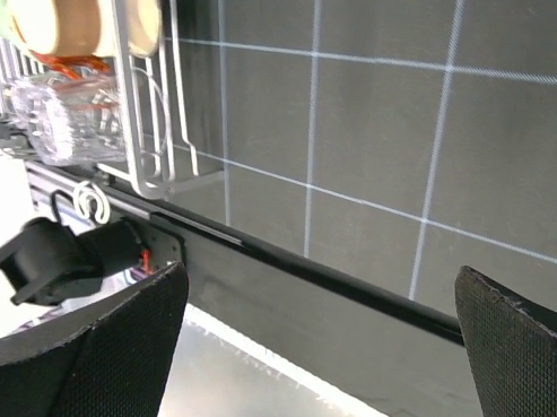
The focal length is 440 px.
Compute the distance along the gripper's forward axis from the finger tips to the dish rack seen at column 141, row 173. 18.6 centimetres in the pointing direction.
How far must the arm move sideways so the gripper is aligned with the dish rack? From here, 15.5 centimetres to the left.
